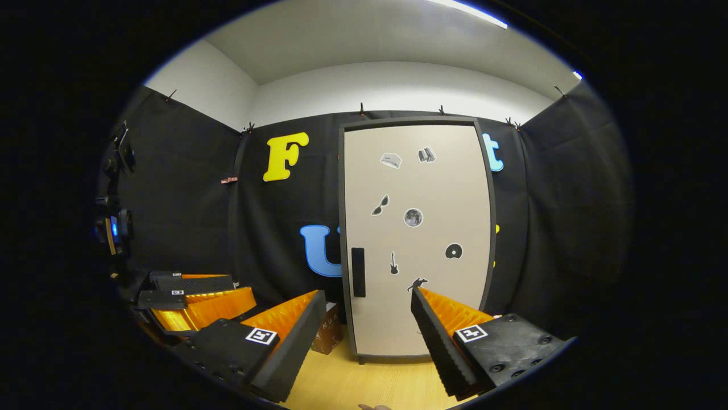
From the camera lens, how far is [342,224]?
17.52 inches

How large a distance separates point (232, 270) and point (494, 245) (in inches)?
55.15

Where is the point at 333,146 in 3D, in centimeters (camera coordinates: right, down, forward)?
(-18.0, -41.5, 98.1)

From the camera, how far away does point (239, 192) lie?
1036mm

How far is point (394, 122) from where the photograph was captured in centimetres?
44.4

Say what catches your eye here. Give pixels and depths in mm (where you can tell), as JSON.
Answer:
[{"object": "cabinet", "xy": [418, 238], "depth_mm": 407}, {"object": "table", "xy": [347, 385]}, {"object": "box", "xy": [329, 336], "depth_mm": 586}]

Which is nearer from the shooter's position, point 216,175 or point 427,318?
point 427,318

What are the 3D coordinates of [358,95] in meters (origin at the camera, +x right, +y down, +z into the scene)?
(-0.048, -0.973, 1.129)

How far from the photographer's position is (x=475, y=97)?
102.3 cm

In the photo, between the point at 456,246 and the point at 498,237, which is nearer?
the point at 456,246

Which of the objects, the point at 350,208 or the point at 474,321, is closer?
the point at 474,321

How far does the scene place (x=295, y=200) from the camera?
98.1cm

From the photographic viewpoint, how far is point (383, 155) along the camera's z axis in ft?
1.442

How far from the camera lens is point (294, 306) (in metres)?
0.108

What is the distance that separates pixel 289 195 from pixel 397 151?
0.763 metres

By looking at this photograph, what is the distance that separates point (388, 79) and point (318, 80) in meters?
0.615

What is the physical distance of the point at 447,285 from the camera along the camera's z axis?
15.06 inches

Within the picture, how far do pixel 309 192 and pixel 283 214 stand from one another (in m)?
0.219
